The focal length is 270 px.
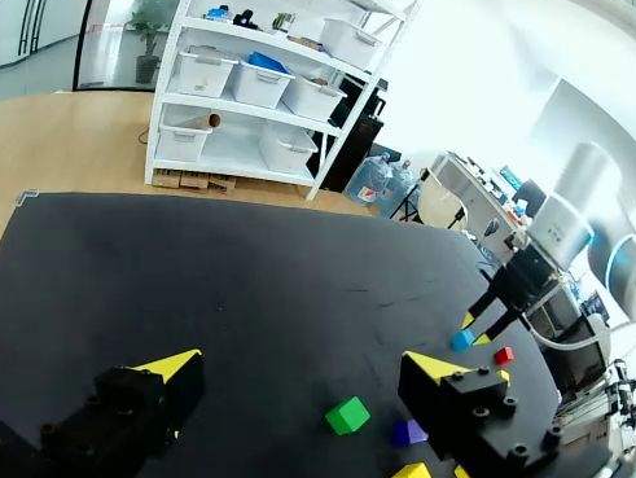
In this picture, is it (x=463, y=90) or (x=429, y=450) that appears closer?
(x=429, y=450)

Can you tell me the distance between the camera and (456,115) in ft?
8.286

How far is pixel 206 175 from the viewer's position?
1.520 metres

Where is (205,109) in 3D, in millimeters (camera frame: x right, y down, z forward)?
(-606, -726, 1294)

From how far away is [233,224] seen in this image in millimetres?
395

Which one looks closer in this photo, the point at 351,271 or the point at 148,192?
the point at 351,271

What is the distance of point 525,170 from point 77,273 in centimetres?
403.3

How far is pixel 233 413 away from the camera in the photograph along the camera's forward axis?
8.46 inches

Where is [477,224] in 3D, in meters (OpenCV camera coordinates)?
(1.806, -0.185, 2.716)

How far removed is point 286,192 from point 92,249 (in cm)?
165.7

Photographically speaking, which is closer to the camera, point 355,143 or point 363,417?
point 363,417

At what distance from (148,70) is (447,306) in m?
3.064

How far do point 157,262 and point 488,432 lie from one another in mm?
343

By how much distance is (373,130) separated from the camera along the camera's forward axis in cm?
178.9

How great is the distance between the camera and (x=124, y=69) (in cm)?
182.8

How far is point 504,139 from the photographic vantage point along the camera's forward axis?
285.6 centimetres

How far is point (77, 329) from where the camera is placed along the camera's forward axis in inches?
7.25

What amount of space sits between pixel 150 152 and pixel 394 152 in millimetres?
2100

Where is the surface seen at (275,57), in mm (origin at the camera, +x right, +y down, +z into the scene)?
(-256, -1190, 1481)

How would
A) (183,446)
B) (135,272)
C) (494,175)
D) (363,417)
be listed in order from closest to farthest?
(183,446) → (363,417) → (135,272) → (494,175)

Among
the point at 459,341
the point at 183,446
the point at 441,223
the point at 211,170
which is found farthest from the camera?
the point at 441,223

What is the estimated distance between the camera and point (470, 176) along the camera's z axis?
2.105 metres

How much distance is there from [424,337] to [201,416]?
1.177 ft
